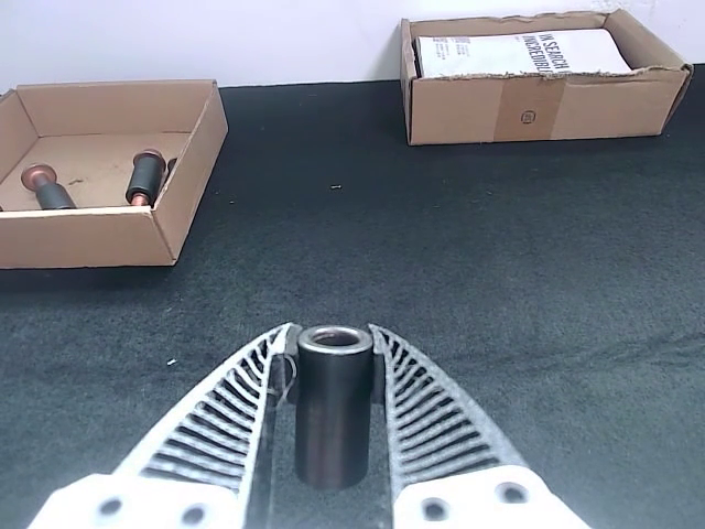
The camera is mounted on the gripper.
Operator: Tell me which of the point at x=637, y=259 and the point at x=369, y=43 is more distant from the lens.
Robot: The point at x=369, y=43.
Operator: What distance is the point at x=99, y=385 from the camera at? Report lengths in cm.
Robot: About 25.0 cm.
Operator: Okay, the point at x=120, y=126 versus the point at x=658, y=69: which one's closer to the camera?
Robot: The point at x=658, y=69.
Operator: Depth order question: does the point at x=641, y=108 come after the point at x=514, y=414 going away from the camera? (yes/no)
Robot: Yes.
